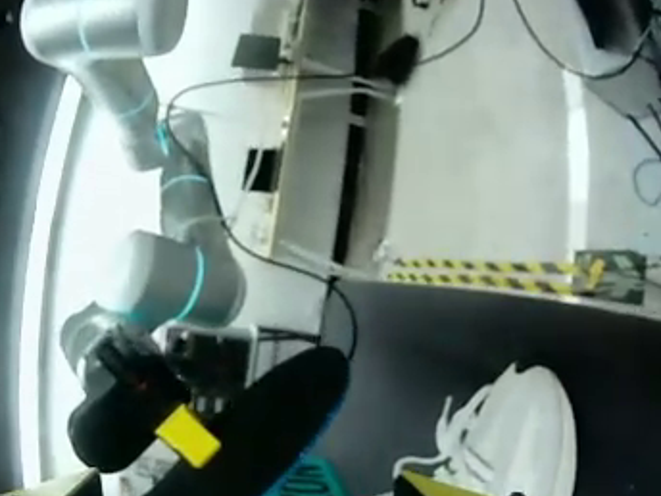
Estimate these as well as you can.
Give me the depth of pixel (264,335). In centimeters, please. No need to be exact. 301 centimeters
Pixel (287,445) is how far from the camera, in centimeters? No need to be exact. 20 centimeters
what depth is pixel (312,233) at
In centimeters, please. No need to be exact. 337 centimeters
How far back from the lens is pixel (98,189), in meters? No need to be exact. 2.93 meters
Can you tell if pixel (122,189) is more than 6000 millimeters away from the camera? no
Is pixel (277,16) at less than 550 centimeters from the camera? yes
